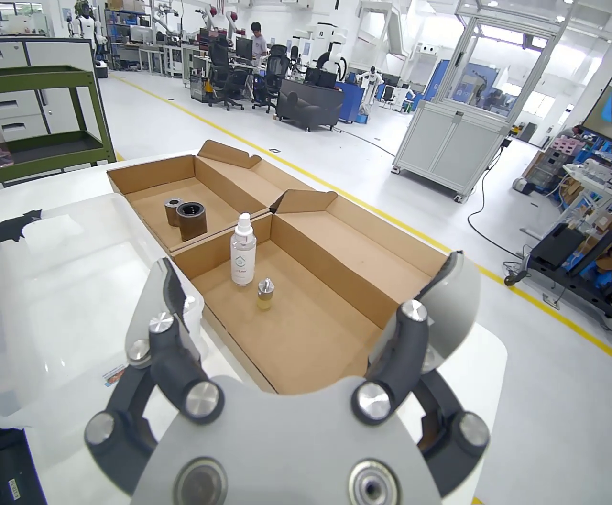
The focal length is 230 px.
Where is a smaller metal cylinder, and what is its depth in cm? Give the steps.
Location: (170, 211)
Opposite edges: (170, 225), (173, 198)
Size in the image = √((173 - 170)² + (225 - 198)²) = 27 px
Physical size ≈ 5.6 cm
Depth = focal length · physical size / size in the image = 230 · 5.6 / 27 = 47.7 cm
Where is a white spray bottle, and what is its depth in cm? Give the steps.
Location: (244, 253)
Opposite edges: (230, 249), (256, 249)
Size in the image = 256 - 230 = 26 px
Physical size ≈ 3.8 cm
Depth = focal length · physical size / size in the image = 230 · 3.8 / 26 = 33.6 cm
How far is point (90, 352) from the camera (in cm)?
28.7
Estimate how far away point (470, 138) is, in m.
2.10
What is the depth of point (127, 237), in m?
0.44
